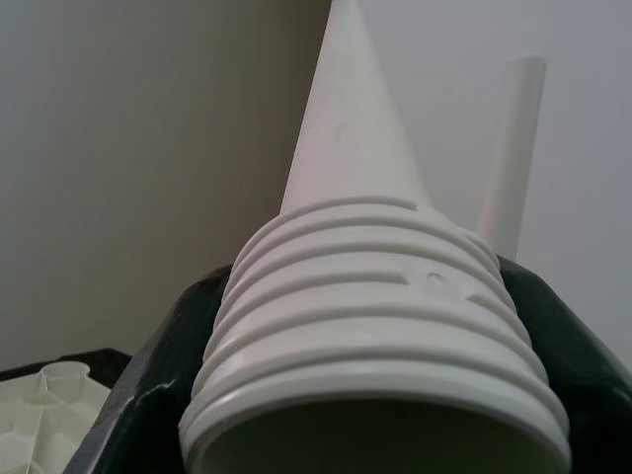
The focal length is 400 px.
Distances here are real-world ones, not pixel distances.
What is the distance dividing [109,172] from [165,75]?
231mm

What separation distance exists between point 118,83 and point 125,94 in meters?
0.03

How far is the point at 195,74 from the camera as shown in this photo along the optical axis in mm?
841

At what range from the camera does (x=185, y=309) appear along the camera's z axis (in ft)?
0.23

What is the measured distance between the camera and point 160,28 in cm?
80.7

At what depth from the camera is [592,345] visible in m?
0.06

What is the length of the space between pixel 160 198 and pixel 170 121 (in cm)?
16.4

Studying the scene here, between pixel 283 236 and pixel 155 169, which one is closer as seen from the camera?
pixel 283 236

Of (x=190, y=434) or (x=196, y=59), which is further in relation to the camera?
(x=196, y=59)

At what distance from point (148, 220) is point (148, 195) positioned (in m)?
0.06

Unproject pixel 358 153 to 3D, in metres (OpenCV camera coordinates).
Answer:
(0.008, -0.015, 0.077)

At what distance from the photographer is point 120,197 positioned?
817 millimetres

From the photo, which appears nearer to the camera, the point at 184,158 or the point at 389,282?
the point at 389,282

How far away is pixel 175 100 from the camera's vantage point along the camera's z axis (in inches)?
32.76

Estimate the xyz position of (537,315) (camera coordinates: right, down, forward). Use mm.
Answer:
(37, 14, 67)

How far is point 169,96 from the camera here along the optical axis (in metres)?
0.83

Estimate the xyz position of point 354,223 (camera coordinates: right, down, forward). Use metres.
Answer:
(0.006, -0.001, 0.062)

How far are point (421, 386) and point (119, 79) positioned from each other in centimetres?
91.8

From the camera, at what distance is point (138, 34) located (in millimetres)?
800

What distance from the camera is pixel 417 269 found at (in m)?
0.06
